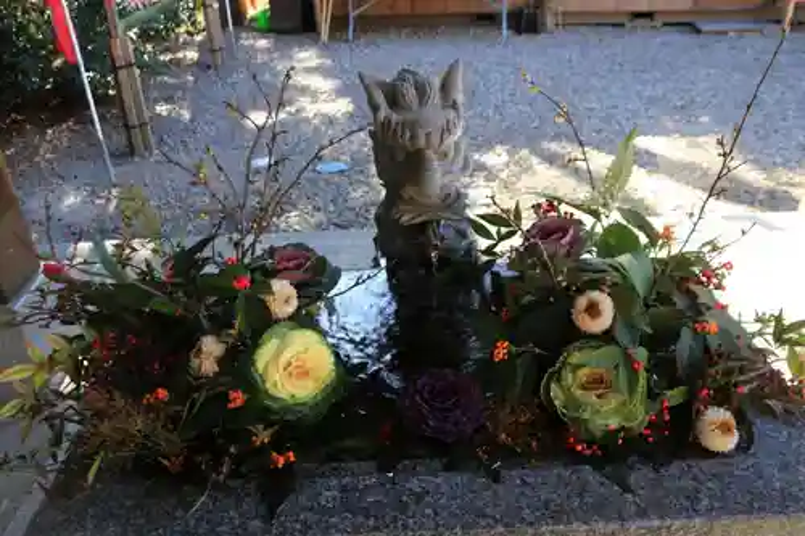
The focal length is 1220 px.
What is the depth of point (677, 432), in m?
1.701
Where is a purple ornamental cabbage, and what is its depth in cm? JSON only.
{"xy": [443, 406], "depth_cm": 164.6}
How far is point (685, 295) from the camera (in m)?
1.694
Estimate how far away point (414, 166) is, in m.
1.820
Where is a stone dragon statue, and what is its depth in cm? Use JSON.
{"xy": [419, 164], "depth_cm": 181.3}
